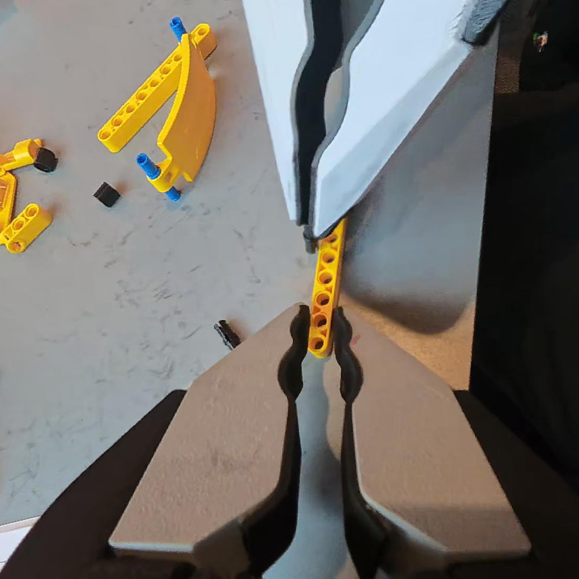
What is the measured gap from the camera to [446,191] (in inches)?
6.33

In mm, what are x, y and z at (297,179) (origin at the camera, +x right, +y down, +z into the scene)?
(4, -31, 132)

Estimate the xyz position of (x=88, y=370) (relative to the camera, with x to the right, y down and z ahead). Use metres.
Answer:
(-0.080, 0.035, 0.176)

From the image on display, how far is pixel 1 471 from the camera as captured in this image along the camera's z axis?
17.0 centimetres

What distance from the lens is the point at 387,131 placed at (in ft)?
0.364

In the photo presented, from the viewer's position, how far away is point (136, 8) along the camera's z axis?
0.247 metres

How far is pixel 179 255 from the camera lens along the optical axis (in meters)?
0.184

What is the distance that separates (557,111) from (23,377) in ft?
1.063

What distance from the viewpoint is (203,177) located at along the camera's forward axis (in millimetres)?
196

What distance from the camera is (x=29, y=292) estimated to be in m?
0.199

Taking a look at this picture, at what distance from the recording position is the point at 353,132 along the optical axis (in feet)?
0.372

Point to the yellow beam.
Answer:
(325, 287)
